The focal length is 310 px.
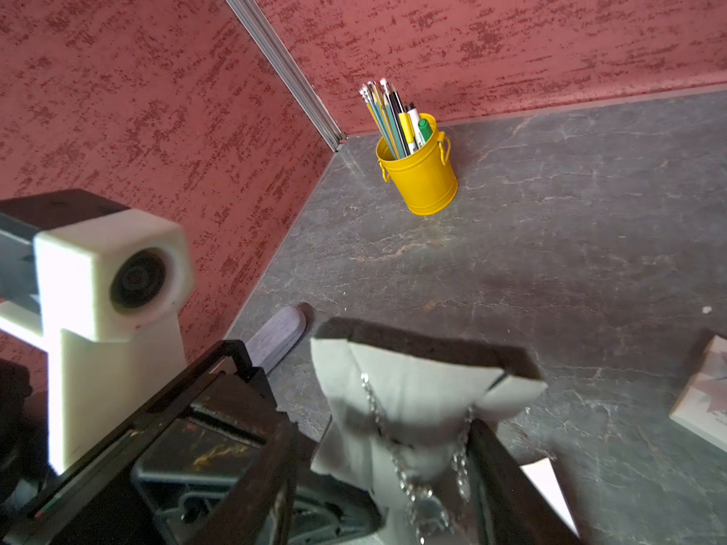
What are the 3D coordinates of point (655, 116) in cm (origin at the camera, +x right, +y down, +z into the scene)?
(38.1, -19.0, 37.7)

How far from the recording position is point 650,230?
32.0cm

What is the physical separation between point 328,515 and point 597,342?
317 mm

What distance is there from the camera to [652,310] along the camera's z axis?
0.288 metres

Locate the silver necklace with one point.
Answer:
(373, 406)

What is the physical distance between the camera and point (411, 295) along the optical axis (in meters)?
0.446

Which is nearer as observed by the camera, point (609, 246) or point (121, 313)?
point (121, 313)

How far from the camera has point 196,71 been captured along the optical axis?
58.4 cm

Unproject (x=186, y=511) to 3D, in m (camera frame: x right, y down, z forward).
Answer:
(-0.059, 0.074, 0.107)

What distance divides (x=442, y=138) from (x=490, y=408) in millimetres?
405

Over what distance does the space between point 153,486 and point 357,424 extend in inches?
2.80

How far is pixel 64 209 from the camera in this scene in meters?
0.095

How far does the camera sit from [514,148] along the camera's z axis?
474mm

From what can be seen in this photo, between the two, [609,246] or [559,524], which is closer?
[559,524]

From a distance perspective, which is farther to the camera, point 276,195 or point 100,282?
point 276,195

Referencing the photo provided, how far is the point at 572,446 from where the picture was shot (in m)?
0.274

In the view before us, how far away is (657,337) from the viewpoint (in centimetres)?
27.7
